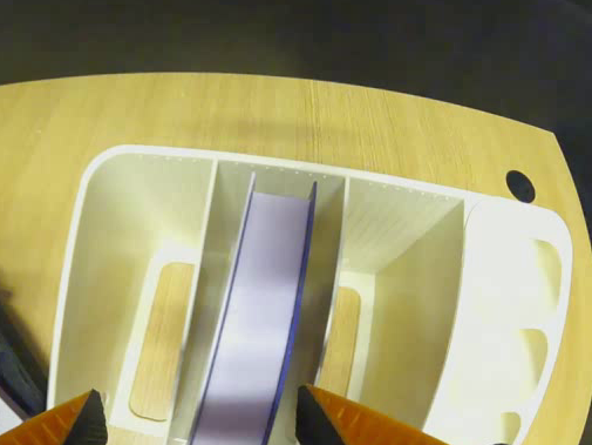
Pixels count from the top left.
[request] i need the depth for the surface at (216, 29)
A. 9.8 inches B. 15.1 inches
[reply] B. 15.1 inches
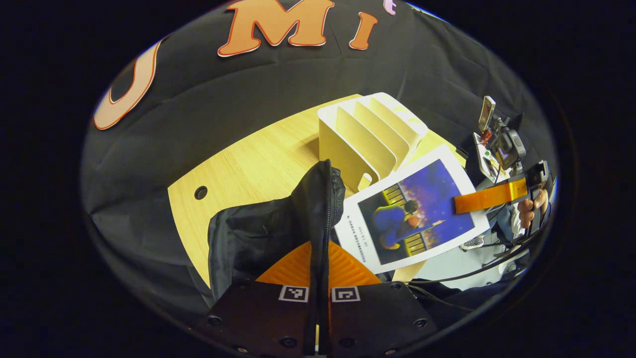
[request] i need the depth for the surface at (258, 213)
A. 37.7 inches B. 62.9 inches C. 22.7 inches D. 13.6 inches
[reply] D. 13.6 inches
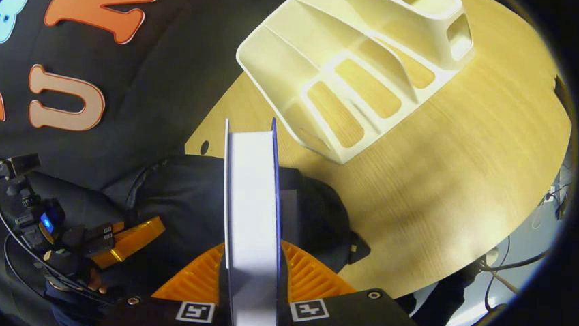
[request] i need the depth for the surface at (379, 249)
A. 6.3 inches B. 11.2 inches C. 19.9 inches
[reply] B. 11.2 inches
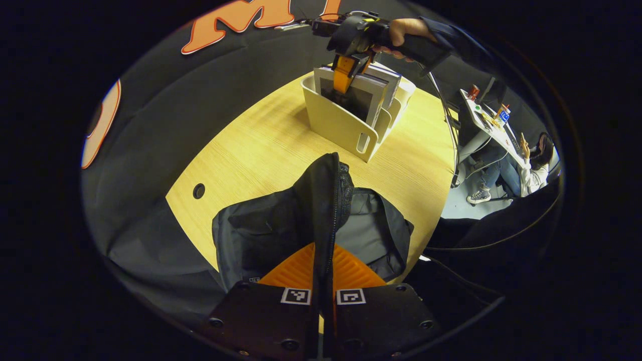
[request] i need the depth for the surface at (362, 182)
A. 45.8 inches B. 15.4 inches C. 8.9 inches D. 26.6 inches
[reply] B. 15.4 inches
